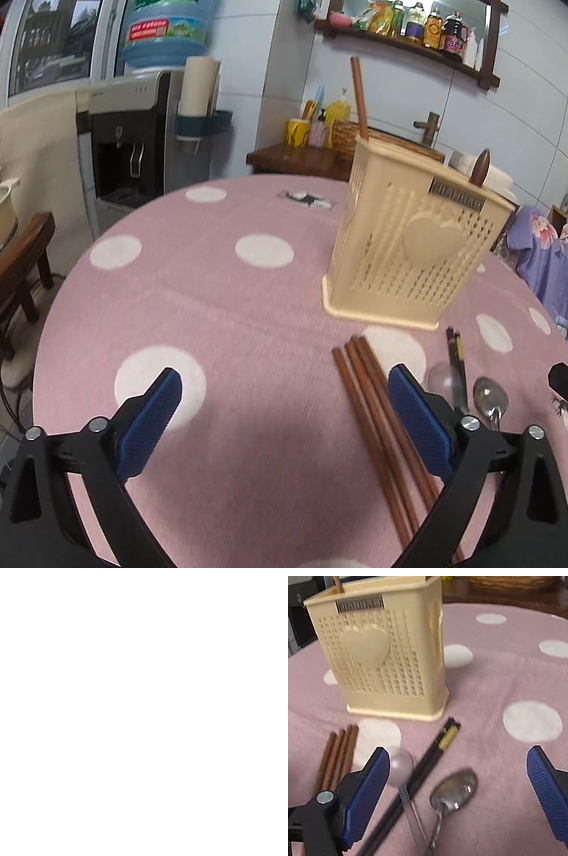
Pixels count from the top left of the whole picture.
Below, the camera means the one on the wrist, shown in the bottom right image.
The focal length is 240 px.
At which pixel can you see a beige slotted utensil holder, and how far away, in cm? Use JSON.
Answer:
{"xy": [389, 663], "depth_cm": 23.3}

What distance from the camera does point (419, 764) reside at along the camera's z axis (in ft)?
0.740

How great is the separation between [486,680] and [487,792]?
0.170 meters

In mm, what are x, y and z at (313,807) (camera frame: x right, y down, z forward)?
(-42, 34, 74)

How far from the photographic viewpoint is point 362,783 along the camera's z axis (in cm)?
9.0

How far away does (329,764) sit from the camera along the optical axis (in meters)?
0.239

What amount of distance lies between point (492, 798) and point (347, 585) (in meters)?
0.283

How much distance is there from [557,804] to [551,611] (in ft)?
2.063

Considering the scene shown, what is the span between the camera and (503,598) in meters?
0.605

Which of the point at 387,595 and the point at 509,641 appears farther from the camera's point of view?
the point at 509,641

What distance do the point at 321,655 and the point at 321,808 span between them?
46.7 centimetres

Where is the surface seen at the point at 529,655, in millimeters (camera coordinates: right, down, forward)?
(165, -97, 350)

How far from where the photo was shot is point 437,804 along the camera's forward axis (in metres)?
0.189

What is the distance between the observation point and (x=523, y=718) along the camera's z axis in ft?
0.832

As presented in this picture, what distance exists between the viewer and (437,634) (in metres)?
0.229

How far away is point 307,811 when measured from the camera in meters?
0.072

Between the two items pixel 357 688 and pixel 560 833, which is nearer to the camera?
pixel 560 833

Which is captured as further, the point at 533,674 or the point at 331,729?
the point at 533,674
